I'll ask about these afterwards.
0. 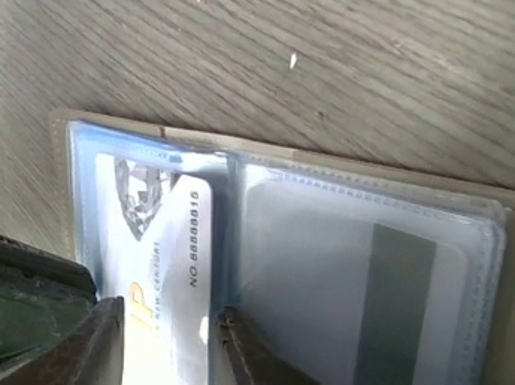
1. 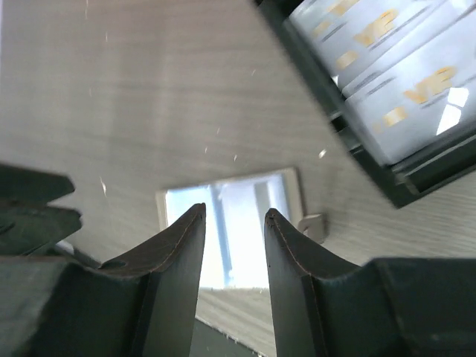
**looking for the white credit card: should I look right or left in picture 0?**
Left.

